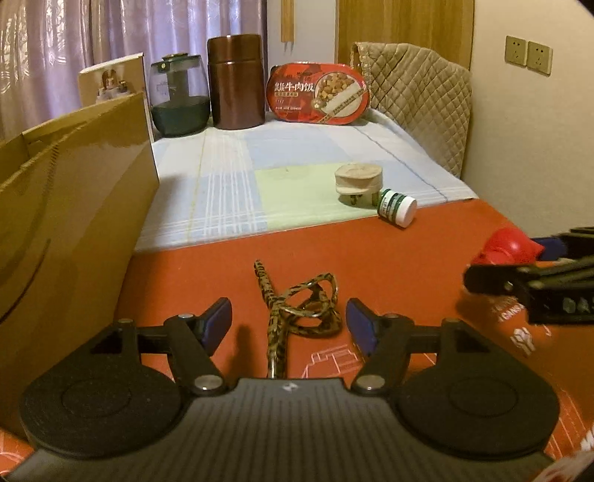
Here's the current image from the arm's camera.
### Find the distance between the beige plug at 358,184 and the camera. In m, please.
~0.274 metres

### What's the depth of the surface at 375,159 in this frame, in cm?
~39.7 centimetres

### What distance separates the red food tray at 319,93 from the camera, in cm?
~50.5 centimetres

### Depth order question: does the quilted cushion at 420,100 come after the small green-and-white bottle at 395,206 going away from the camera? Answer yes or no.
yes

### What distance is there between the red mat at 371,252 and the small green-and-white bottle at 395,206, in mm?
~55 millimetres

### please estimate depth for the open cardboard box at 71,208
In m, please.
~0.132 metres

